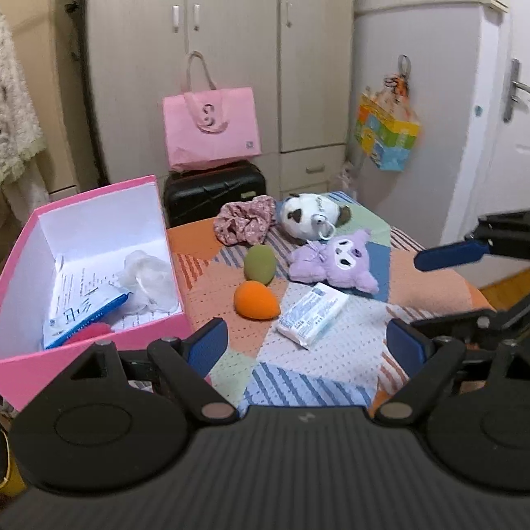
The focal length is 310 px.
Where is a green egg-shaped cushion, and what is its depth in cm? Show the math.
Location: (259, 263)
Endpoints: (244, 259), (275, 268)
Size in pixels = √((275 − 244)² + (268 − 259)²) = 32 px
Physical size ≈ 4.0 cm
Distance from the camera = focal length × physical size ÷ size in pixels = 310 × 4.0 ÷ 32 = 38.8 cm
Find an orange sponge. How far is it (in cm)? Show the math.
Location: (255, 302)
Endpoints: (233, 300), (277, 300)
Size in pixels = 277 − 233 = 44 px
Physical size ≈ 4.7 cm
Distance from the camera = focal length × physical size ÷ size in pixels = 310 × 4.7 ÷ 44 = 33.1 cm
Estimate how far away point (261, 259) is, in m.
0.366
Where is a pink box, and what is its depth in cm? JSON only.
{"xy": [73, 241], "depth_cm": 36.4}
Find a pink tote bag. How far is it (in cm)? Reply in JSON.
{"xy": [212, 127], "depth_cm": 92.2}
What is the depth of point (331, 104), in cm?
121.8
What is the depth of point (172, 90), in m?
0.879
